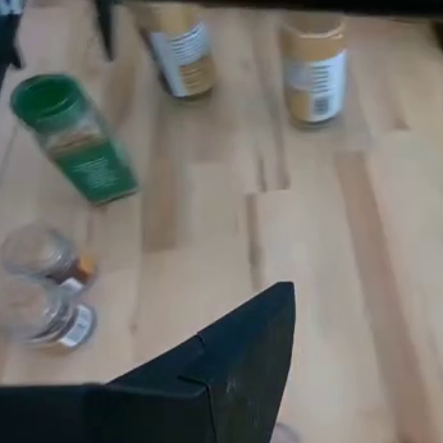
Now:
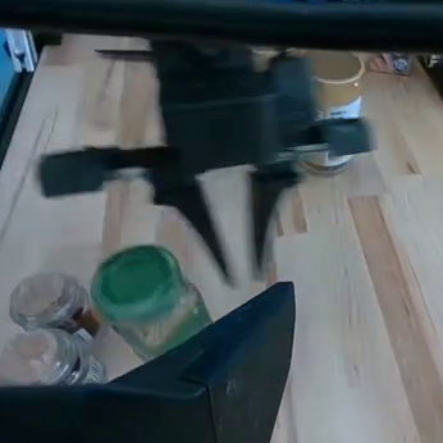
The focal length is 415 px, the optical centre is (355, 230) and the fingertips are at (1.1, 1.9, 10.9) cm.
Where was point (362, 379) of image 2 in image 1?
[335, 335]
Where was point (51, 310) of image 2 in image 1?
[39, 261]
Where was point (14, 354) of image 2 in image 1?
[7, 300]
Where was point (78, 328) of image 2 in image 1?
[67, 277]
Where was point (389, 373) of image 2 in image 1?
[361, 330]
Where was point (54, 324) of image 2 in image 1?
[42, 274]
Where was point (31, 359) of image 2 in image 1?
[22, 306]
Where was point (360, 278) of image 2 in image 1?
[340, 237]
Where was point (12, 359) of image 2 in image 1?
[5, 305]
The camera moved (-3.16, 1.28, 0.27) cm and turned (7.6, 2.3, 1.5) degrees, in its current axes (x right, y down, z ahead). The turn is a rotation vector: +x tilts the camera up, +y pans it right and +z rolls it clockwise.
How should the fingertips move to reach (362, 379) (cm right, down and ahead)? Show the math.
In image 1: (335, 335)
Lens distortion: small
Corrected for the turn = (335, 335) rotated by (-7.6, -2.3, -1.5) degrees = (321, 397)
Disparity in x = 321 - 362 = -41 px
Pixels from centre = 321 - 355 = -34 px
Depth = (focal length * move right - pixels from centre * move ahead) / disparity = (415 * (-3.16) - (-34) * 0.27) / (-41) = (-1311.4 - (-9.18)) / (-41) = -1302.22 / (-41) = 31.8 cm
Right of the camera = (x - centre x) * depth / focal length = (362 - 355) * 31.8 / 415 = 0.5 cm
Down from the camera = (y - centre y) * depth / focal length = (379 - 230) * 31.8 / 415 = 11.4 cm
Offset = (right, down, depth) - fingertips = (0.5, 11.4, 31.8) - (1.1, 1.9, 10.9) = (-0.6, 9.5, 20.9) cm
Is that point where the fingertips would close? no
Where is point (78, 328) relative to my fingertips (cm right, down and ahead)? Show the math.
In image 1: (67, 277)
Lens distortion: small
Corrected for the turn = (67, 277) rotated by (-7.6, -2.3, -1.5) degrees = (36, 345)
Disparity in x = 36 - 78 = -42 px
Pixels from centre = 36 - 355 = -319 px
Depth = (focal length * move right - pixels from centre * move ahead) / disparity = (415 * (-3.16) - (-319) * 0.27) / (-42) = (-1311.4 - (-86.13)) / (-42) = -1225.27 / (-42) = 29.2 cm
Right of the camera ~ -19.7 cm
Down from the camera ~ 7.0 cm
Offset = (right, down, depth) - fingertips = (-19.7, 7.0, 29.2) - (1.1, 1.9, 10.9) = (-20.8, 5.1, 18.3) cm
Is that point where the fingertips would close? no
